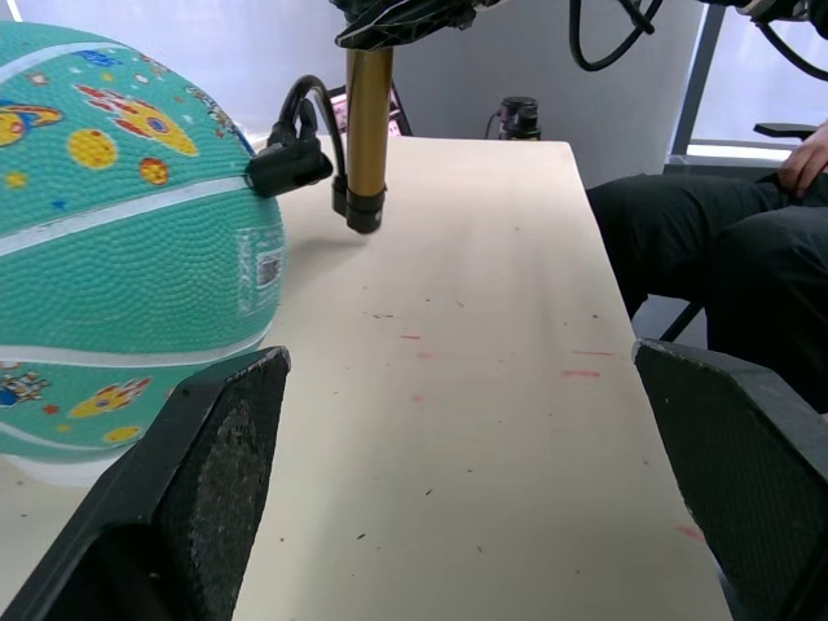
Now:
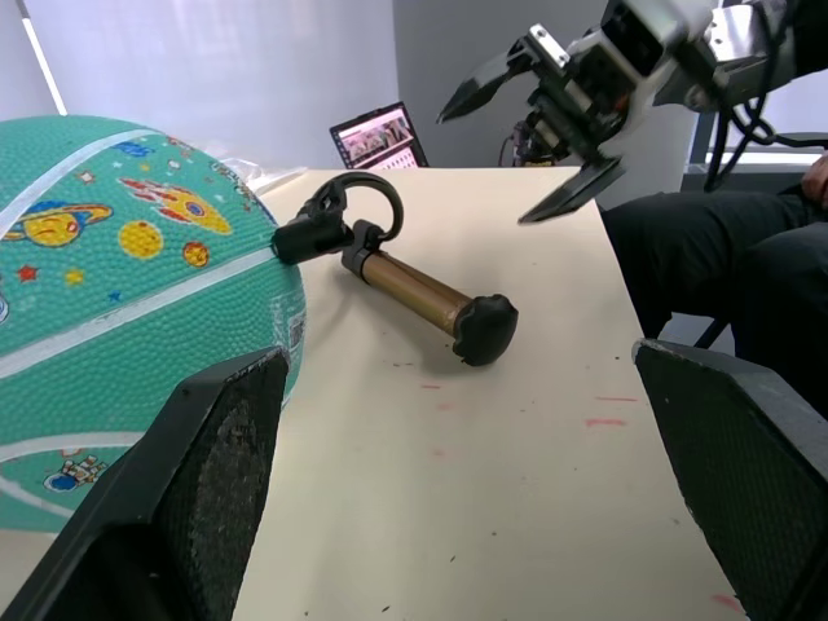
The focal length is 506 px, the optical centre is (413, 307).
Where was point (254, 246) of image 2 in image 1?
[223, 172]
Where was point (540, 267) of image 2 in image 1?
[521, 232]
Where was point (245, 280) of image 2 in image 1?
[209, 203]
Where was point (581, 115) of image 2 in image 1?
moved
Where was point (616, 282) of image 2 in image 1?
[597, 251]
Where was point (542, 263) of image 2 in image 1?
[524, 228]
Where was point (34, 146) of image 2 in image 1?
out of view
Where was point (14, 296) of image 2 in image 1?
out of view
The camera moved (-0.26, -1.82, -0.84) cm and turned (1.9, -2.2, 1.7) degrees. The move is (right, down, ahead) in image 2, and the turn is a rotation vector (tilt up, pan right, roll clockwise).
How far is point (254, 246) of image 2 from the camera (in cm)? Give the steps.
In image 1: (223, 172)
Lens distortion: small
Corrected for the turn = (223, 172) rotated by (-1.9, 2.2, -1.7) degrees = (243, 197)
Disparity in y = 197 − 246 = -49 px
Pixels from centre = 197 − 307 = -110 px
Depth = (focal length × move down − pixels from centre × move ahead) / disparity = (506 × (-1.82) − (-110) × (-0.84)) / (-49) = (-920.92 − 92.4) / (-49) = -1013.32 / (-49) = 20.7 cm
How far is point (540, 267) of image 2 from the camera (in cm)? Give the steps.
In image 1: (521, 232)
Lens distortion: small
Corrected for the turn = (521, 232) rotated by (-1.9, 2.2, -1.7) degrees = (539, 245)
Disparity in y = 245 − 267 = -22 px
Pixels from centre = 245 − 307 = -62 px
Depth = (focal length × move down − pixels from centre × move ahead) / disparity = (506 × (-1.82) − (-62) × (-0.84)) / (-22) = (-920.92 − 52.08) / (-22) = -973 / (-22) = 44.2 cm
